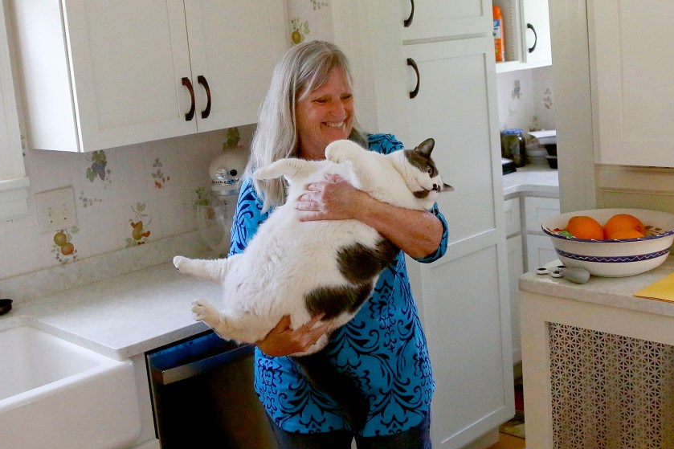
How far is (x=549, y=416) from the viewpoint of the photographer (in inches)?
77.3

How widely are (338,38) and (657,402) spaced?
4.39ft

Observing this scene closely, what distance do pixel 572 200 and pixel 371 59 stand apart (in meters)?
0.71

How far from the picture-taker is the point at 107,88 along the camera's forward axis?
6.81 feet

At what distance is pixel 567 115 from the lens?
84.7 inches

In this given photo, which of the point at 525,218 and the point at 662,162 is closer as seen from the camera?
the point at 662,162

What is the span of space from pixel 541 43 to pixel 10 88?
8.41 ft

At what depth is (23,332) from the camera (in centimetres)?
212

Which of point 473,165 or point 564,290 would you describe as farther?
point 473,165

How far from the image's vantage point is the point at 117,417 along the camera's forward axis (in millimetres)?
1822

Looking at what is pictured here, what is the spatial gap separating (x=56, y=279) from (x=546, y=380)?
145 cm

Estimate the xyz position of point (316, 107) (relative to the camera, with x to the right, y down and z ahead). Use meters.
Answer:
(-0.04, -0.25, 1.64)

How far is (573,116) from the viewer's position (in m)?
2.14

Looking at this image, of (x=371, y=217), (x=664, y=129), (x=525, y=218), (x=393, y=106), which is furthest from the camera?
(x=525, y=218)

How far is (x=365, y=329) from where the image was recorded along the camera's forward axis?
1.58 metres

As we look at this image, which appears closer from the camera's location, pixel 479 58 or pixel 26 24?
pixel 26 24

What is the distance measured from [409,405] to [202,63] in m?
1.23

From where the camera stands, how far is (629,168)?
2.06 m

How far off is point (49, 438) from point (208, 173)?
1.20 meters

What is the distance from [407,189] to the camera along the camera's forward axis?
4.82 feet

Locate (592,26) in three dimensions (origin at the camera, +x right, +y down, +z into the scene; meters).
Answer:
(0.67, -0.52, 2.03)

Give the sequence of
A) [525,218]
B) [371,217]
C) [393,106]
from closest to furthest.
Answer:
[371,217], [393,106], [525,218]

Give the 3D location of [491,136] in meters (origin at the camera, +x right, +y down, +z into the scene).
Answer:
(0.57, -0.32, 2.85)
